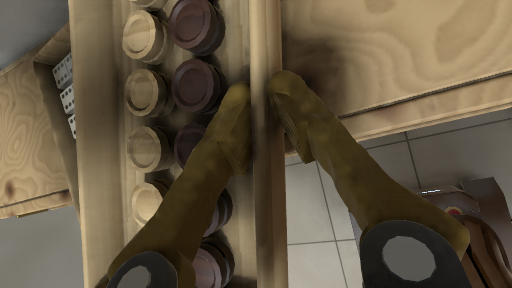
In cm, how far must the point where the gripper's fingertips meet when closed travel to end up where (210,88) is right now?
3.2

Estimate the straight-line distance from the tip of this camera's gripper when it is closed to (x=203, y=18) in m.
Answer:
0.058

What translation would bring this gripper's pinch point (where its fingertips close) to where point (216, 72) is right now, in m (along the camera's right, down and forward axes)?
(-0.029, -0.019, 0.015)

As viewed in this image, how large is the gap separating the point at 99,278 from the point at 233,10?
20.0cm

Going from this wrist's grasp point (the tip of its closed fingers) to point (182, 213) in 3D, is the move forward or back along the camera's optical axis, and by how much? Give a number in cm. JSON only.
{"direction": "back", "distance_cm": 5.0}

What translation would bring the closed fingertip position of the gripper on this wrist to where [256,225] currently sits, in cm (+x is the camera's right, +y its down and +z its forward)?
(-0.6, 6.0, -1.5)

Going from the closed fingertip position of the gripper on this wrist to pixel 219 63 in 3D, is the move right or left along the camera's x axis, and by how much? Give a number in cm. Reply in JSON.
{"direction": "left", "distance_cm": 2.8}

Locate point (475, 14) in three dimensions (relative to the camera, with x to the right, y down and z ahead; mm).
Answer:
(133, -78, 156)

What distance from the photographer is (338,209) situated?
1.106 meters

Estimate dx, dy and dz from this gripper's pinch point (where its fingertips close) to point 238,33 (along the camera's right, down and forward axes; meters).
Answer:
(-0.016, -0.042, 0.017)

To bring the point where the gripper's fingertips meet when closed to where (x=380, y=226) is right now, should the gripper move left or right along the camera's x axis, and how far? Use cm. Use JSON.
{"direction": "right", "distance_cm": 2.2}

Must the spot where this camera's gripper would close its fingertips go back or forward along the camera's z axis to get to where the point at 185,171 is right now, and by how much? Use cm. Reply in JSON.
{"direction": "back", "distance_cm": 3.6}

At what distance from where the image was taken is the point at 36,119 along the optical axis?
1.108 ft

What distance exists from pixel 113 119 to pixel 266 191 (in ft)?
0.453

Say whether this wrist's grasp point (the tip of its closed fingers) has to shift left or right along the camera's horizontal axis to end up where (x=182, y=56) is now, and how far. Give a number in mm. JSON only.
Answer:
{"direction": "left", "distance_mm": 54}

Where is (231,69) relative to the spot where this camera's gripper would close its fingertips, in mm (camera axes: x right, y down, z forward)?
(-20, -22, 20)

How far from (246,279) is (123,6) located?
0.207m

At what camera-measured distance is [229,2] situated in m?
0.153

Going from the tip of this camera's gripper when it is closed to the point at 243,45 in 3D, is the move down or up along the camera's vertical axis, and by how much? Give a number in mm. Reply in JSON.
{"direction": "up", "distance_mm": 35}

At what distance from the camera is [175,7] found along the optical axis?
147 millimetres
